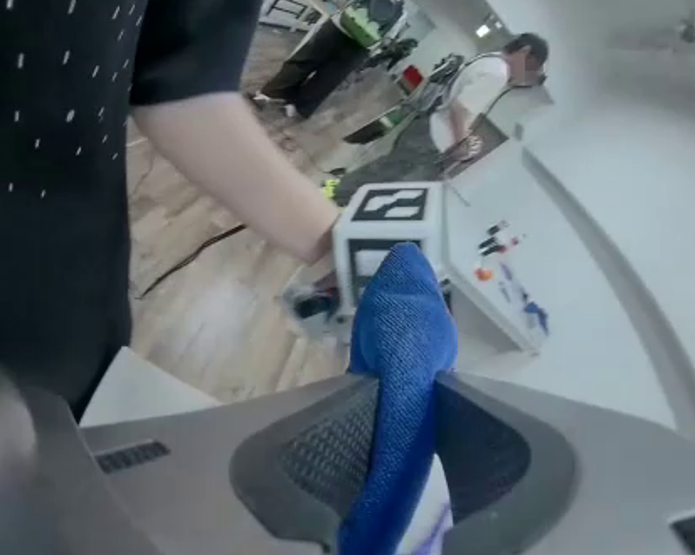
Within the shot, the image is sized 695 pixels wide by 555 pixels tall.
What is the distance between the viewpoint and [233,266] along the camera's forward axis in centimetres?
122.8

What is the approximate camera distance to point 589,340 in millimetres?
1043

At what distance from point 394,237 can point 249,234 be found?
133.6cm

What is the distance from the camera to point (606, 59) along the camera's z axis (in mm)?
1352

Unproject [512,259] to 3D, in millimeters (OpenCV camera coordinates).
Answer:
(1419, -134, 1901)

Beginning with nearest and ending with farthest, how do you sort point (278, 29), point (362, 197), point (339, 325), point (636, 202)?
point (362, 197) < point (339, 325) < point (636, 202) < point (278, 29)

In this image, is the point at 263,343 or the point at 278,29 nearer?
the point at 263,343

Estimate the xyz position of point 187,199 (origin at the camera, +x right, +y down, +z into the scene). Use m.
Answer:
(-0.786, -0.355, 1.153)

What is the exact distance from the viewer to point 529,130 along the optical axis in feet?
7.75

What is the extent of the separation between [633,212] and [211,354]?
2511 mm

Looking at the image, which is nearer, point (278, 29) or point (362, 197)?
point (362, 197)

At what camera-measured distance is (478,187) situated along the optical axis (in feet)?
10.02

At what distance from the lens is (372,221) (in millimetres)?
153

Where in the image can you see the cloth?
(401, 385)

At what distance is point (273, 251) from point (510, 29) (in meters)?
3.40

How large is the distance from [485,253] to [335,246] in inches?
55.11

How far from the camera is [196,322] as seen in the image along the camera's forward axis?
1.03m

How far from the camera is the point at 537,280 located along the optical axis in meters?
1.58
